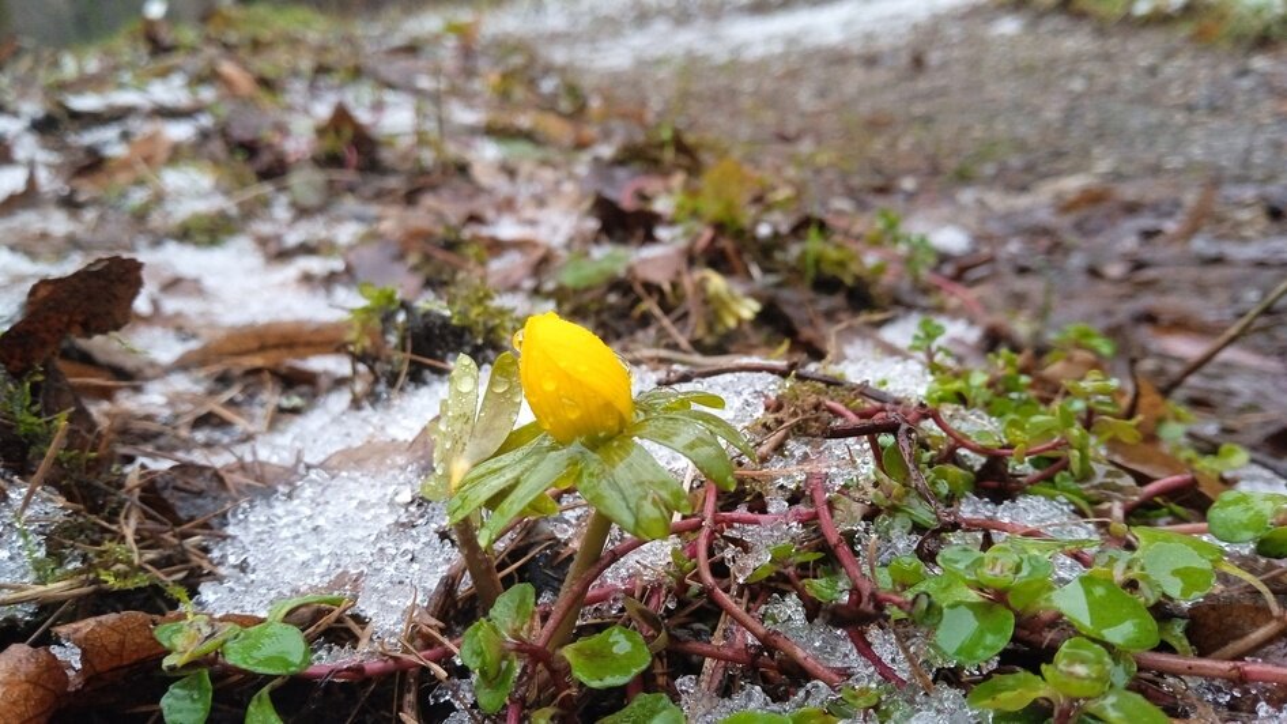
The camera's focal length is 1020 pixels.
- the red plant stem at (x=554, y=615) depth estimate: 141 millimeters
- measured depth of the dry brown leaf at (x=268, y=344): 266 millimeters
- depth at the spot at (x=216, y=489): 205 millimeters
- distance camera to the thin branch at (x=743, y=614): 145 millimeters
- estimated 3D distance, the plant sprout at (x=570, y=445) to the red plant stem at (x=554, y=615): 24 millimeters
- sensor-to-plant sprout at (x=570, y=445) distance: 136 millimeters
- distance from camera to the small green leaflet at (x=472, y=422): 150 millimeters
